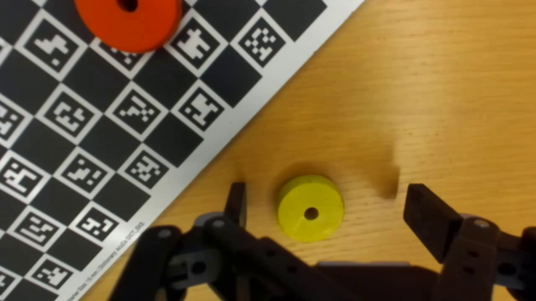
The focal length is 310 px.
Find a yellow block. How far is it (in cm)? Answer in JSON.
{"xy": [308, 229], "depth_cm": 16.2}
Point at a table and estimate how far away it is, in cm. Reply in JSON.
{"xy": [452, 75], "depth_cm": 15.1}
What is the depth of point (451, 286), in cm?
7.6
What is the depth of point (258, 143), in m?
0.155
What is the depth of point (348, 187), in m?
0.168
